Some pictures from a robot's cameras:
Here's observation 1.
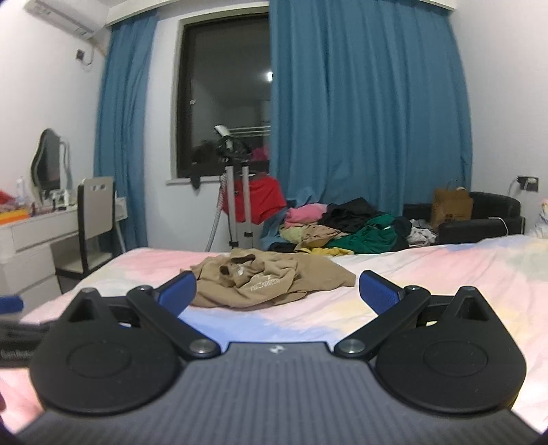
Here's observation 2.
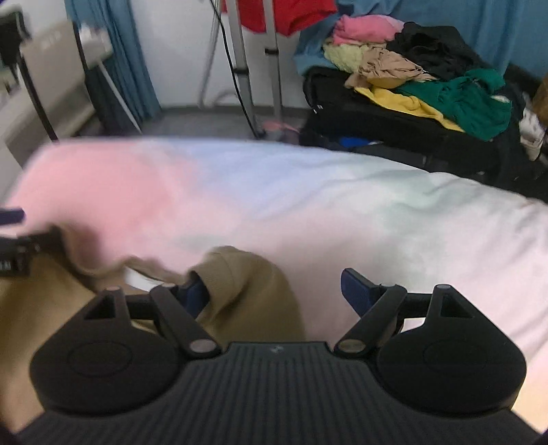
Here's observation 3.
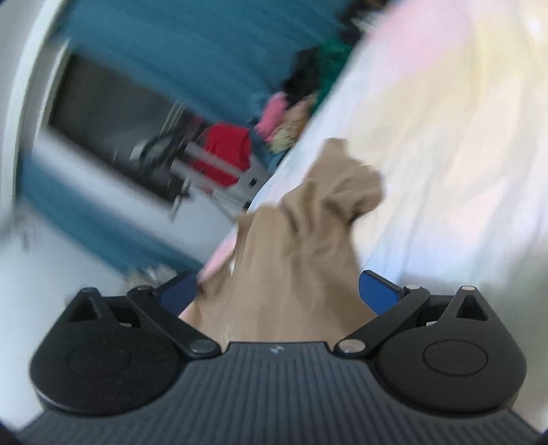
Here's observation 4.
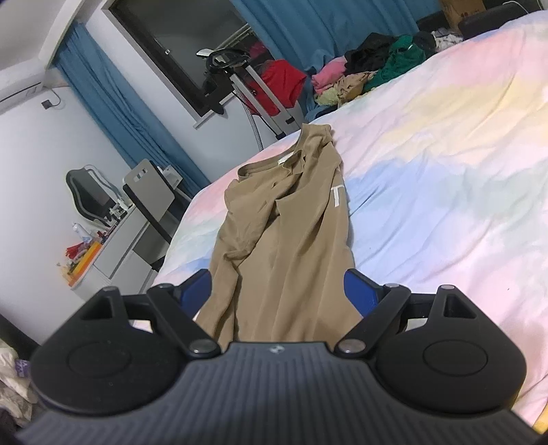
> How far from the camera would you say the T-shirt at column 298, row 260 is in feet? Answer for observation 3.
0.9 feet.
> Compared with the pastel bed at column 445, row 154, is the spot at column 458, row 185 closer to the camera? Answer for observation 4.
Yes.
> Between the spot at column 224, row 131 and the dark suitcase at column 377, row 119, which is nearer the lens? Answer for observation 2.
The dark suitcase at column 377, row 119.
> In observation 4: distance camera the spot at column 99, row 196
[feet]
5.2 feet.
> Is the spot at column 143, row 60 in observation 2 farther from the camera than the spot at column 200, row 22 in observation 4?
No.
